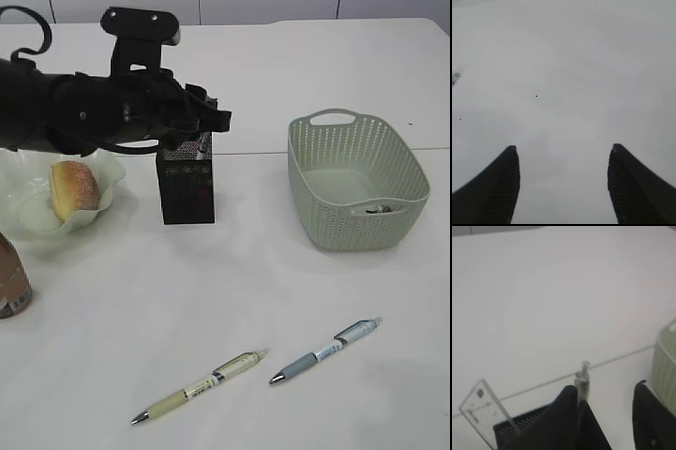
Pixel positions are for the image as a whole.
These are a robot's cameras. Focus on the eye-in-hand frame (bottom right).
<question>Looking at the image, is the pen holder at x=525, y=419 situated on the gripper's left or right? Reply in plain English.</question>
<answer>Aligning the TCP with the pen holder at x=525, y=419 requires a shift to the left.</answer>
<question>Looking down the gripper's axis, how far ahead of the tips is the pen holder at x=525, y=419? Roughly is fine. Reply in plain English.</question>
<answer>Moving straight along its axis, the tool tip reaches the level of the pen holder at x=525, y=419 after 5 cm.</answer>
